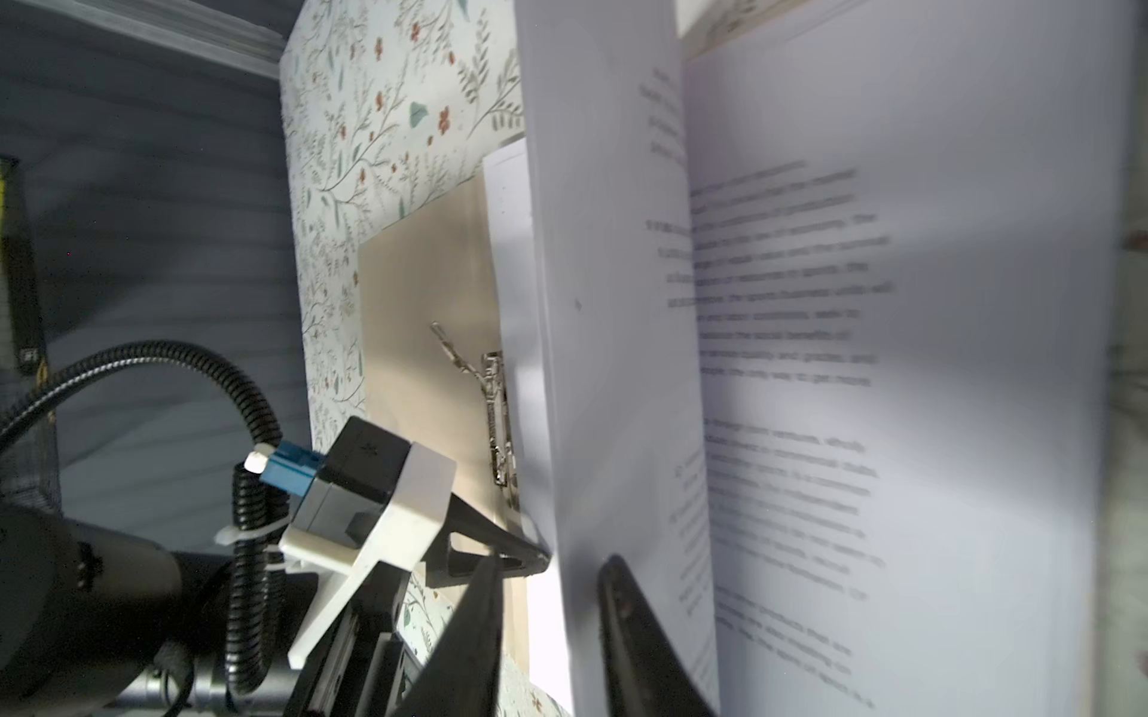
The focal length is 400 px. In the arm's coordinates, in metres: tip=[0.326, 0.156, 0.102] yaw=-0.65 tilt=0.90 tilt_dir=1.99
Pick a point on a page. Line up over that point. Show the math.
Page: at (906, 135)
Going straight down, the gripper lands at: (724, 474)
Offset right in the image ≈ 0.048 m
Offset up in the image ≈ 0.103 m
Image right, in the arm's axes = (cos(yaw), sin(yaw)) = (cos(-0.65), sin(-0.65)) = (0.796, -0.605)
Image up, in the arm's axes = (-sin(yaw), cos(yaw)) = (0.605, 0.796)
Move = offset right × image right + offset up × image up = 0.048 × (0.796, -0.605) + 0.103 × (0.605, 0.796) = (0.101, 0.053) m
Goal = tip + move = (0.326, 0.156) + (0.101, 0.053) = (0.427, 0.209) m
Distance to move = √(0.101² + 0.053²) = 0.114 m
Lined up before moving (within 0.02 m)? 0.114 ≥ 0.02, so no
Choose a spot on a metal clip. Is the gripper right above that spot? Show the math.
Metal clip: at (492, 377)
Going straight down, the gripper lands at: (724, 474)
Offset right in the image ≈ -0.157 m
Offset up in the image ≈ 0.020 m
Image right, in the arm's axes = (cos(yaw), sin(yaw)) = (cos(-0.65), sin(-0.65)) = (0.796, -0.605)
Image up, in the arm's axes = (-sin(yaw), cos(yaw)) = (0.605, 0.796)
Move = offset right × image right + offset up × image up = -0.157 × (0.796, -0.605) + 0.020 × (0.605, 0.796) = (-0.113, 0.111) m
Goal = tip + move = (0.326, 0.156) + (-0.113, 0.111) = (0.213, 0.267) m
Distance to move = √((-0.113)² + 0.111²) = 0.158 m
Lined up (within 0.02 m)? 0.158 ≥ 0.02, so no
